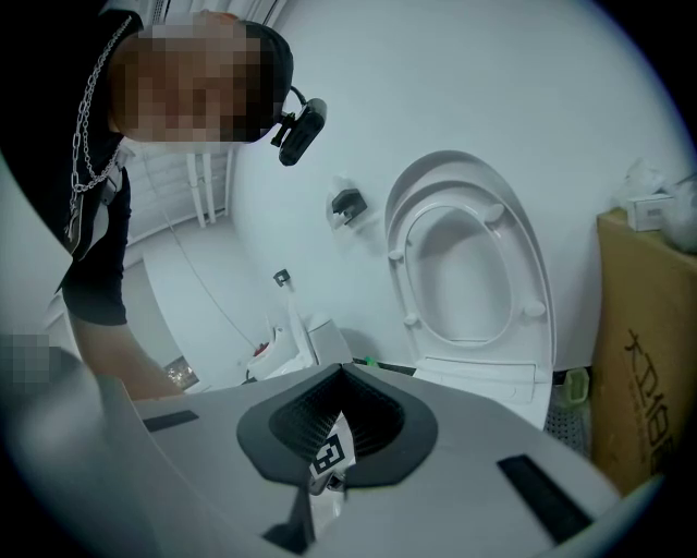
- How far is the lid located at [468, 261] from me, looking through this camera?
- 32.3cm
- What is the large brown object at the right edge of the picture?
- It is a cardboard box with dark writing on its side.
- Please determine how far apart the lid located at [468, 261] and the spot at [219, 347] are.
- 257.3cm
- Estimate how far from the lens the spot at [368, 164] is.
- 55.2cm
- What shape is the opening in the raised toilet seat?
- Oval
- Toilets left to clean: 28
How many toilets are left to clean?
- 28 toilets
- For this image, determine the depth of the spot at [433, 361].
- 42.1cm
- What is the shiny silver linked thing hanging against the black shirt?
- A chain necklace
